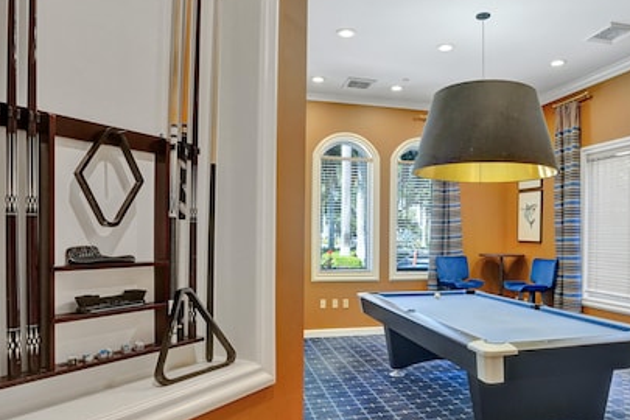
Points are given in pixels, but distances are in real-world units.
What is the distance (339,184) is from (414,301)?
2348 mm

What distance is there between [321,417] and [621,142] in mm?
3971

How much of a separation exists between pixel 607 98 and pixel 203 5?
4729mm

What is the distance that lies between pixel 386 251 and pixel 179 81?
4.93m

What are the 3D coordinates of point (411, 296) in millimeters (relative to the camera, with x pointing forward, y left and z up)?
(4662, -948, -847)

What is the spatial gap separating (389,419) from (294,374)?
5.85ft

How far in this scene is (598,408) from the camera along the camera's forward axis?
303cm

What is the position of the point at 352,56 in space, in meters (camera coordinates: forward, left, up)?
(4.96, -0.39, 1.53)

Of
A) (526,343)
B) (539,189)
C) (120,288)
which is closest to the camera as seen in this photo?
(120,288)

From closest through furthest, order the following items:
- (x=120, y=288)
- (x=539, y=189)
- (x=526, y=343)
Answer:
(x=120, y=288) → (x=526, y=343) → (x=539, y=189)

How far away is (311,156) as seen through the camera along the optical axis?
243 inches

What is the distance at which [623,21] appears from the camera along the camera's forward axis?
3.90 meters

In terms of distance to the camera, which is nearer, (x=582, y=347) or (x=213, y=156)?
(x=213, y=156)

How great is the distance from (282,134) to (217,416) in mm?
1027

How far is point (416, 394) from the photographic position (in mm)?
3858

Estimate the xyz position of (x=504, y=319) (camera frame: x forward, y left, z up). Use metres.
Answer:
(3.43, -1.39, -0.80)

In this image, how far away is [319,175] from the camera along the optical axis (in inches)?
245

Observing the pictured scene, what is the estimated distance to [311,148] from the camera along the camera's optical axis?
6185 millimetres

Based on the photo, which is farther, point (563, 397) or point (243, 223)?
point (563, 397)

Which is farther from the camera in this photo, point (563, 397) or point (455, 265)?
point (455, 265)

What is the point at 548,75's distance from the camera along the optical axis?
531 centimetres

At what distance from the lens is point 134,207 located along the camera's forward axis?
1.60 m

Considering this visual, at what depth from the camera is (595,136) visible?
5.13 m
